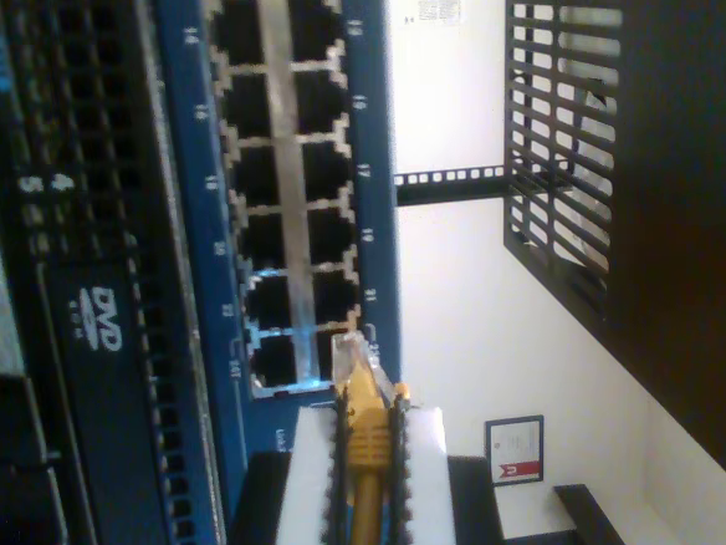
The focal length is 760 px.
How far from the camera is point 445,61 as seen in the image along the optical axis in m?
1.060

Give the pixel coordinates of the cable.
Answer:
[364,431]

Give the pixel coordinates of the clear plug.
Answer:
(352, 361)

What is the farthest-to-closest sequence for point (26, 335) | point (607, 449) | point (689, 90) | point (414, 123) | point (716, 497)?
point (607, 449)
point (716, 497)
point (414, 123)
point (689, 90)
point (26, 335)

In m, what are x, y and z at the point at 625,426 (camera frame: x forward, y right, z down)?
(3.296, 1.141, 0.666)

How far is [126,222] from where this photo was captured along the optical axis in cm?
14.3

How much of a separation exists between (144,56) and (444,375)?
297.6cm

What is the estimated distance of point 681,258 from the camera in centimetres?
34.0

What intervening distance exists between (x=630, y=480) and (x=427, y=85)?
2871 millimetres

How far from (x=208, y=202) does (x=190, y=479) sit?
0.059 m

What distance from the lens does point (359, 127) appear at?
15.4cm

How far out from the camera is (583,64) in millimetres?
421

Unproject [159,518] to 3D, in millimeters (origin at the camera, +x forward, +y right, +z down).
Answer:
(166, -44, 53)

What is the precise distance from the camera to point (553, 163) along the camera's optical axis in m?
0.482

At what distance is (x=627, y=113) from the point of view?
1.233 ft

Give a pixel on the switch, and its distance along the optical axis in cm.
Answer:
(381,153), 15.6 cm

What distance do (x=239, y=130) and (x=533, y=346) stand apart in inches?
117.93

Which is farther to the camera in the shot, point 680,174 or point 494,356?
point 494,356

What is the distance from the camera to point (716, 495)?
2.873 m

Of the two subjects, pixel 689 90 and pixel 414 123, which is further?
pixel 414 123
